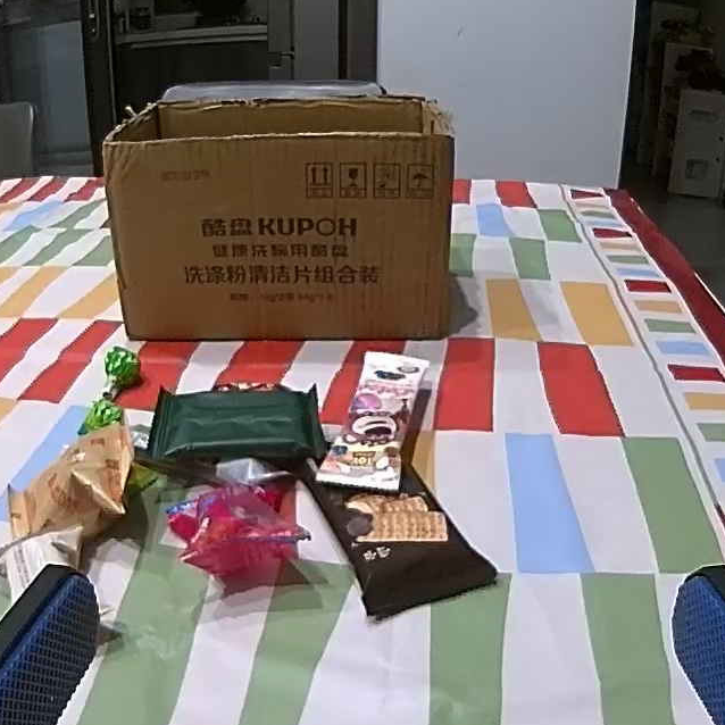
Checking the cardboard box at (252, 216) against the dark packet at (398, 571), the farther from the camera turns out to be the cardboard box.
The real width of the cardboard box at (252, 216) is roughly 22.9 centimetres.
